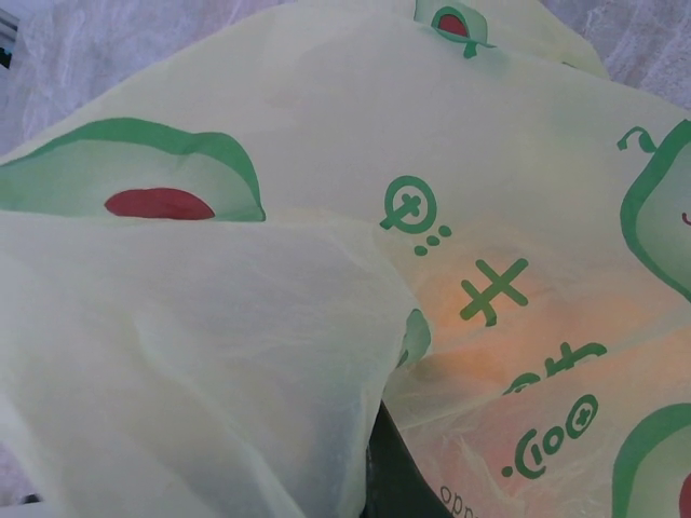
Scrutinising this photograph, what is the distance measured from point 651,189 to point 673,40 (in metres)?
0.10

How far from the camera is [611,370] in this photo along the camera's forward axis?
9.18 inches

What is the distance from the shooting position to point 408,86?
0.789 ft

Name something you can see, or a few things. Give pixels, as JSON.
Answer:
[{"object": "plastic bag", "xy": [270, 324]}]

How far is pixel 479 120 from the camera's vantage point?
0.24 meters

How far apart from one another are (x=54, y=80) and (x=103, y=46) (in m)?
0.11

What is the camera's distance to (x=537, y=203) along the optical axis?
0.24 m

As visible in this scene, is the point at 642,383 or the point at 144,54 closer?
the point at 642,383

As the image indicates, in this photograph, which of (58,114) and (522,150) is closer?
(522,150)

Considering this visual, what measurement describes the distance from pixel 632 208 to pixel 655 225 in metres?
0.01

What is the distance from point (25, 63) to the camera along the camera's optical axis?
62.8 centimetres

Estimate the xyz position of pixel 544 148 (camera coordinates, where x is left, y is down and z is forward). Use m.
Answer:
(-0.116, -0.066, 0.249)

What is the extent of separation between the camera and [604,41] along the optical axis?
267mm

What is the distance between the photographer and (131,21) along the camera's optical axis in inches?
20.38

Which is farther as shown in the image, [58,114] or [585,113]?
[58,114]

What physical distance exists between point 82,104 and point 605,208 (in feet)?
1.97

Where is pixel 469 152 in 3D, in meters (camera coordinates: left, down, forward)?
(-0.068, -0.061, 0.241)

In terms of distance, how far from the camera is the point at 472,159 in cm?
24.1
